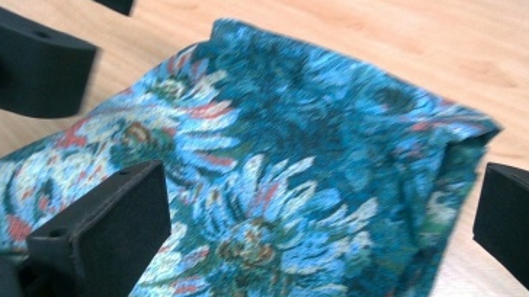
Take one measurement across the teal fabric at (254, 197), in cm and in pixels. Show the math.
Real span ~ 18.8 cm
Endpoints: (78, 122), (434, 274)
Span in the image = sqrt((434 - 78)**2 + (274 - 122)**2) = 387 px
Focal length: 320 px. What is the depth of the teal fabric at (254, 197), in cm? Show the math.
Depth = focal length * real span / span in the image = 320 * 18.8 / 387 = 15.5 cm
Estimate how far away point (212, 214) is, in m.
0.155
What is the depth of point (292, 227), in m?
0.148
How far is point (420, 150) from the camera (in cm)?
12.6
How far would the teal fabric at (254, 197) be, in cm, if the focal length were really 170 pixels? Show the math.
Depth = focal length * real span / span in the image = 170 * 18.8 / 387 = 8.3 cm
